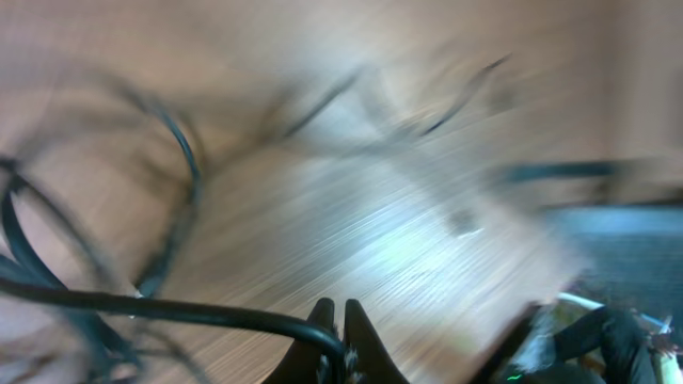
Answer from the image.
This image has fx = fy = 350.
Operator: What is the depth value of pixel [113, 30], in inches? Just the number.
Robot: 6.4
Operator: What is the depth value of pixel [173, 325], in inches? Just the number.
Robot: 7.9
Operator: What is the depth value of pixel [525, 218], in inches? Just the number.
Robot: 19.3
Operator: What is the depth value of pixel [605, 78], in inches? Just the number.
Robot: 24.7
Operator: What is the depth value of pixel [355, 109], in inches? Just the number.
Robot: 10.4
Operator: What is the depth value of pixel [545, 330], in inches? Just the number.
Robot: 20.4
